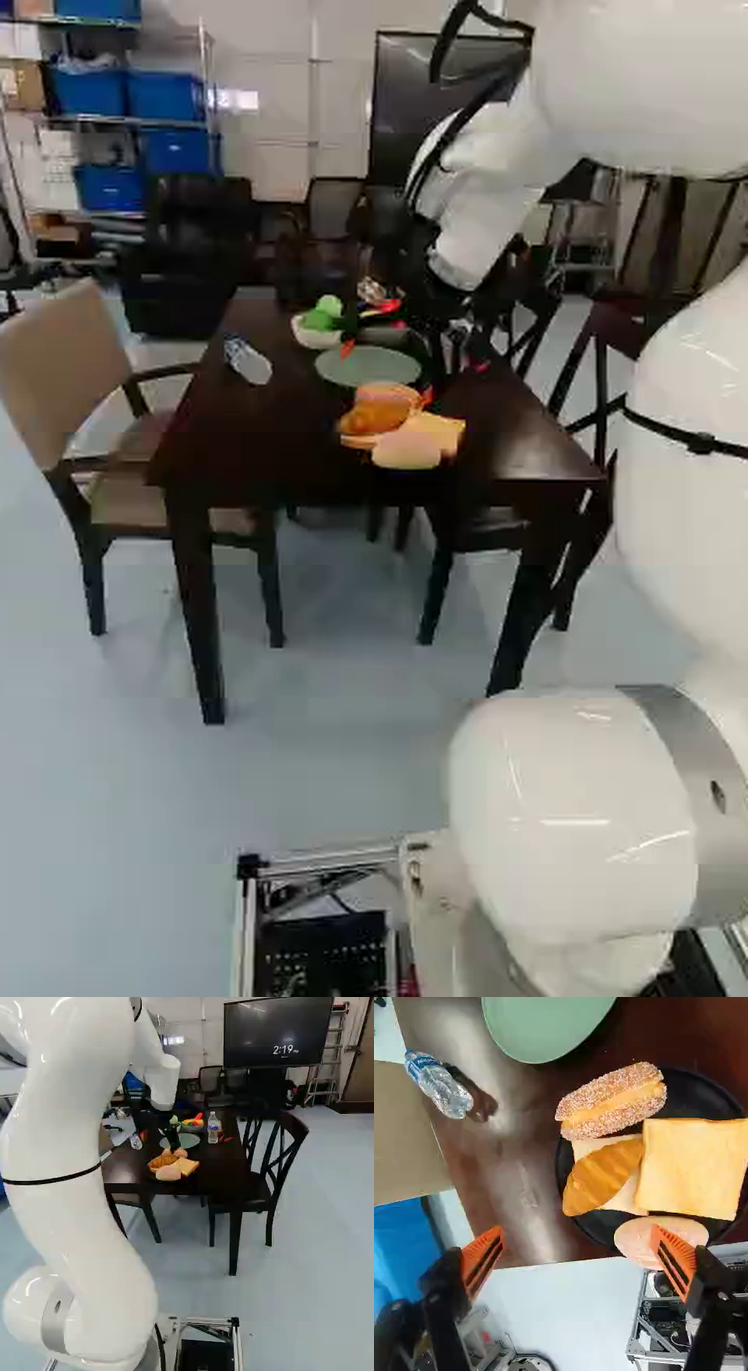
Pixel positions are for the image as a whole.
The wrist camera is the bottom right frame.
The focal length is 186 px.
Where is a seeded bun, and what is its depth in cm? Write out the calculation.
Location: (613, 1102)
Edges: (561, 1125), (663, 1080)
Size in the image = √((663 - 561)² + (1125 - 1080)²) = 111 px
Physical size ≈ 12.4 cm
Distance from the camera = focal length × physical size / size in the image = 186 × 12.4 / 111 = 20.8 cm
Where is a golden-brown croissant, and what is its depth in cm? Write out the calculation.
Location: (605, 1175)
Edges: (585, 1156), (619, 1190)
Size in the image = √((619 - 585)² + (1190 - 1156)²) = 48 px
Physical size ≈ 6.0 cm
Distance from the camera = focal length × physical size / size in the image = 186 × 6.0 / 48 = 23.2 cm
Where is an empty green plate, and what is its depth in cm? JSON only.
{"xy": [544, 1027], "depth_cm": 27.5}
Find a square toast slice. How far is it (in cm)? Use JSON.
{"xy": [698, 1166], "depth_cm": 19.9}
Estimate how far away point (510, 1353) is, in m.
1.86
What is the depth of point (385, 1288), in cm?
151.5
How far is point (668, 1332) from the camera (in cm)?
69.5
